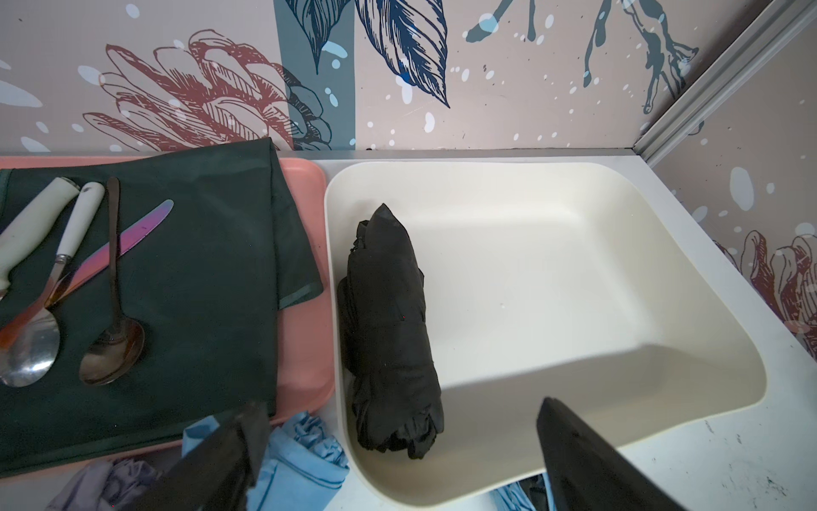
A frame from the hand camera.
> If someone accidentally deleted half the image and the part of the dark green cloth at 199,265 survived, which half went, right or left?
Right
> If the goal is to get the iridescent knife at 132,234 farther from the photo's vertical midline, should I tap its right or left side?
Right
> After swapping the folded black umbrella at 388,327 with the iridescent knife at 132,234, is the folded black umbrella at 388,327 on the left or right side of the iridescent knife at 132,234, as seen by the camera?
Left
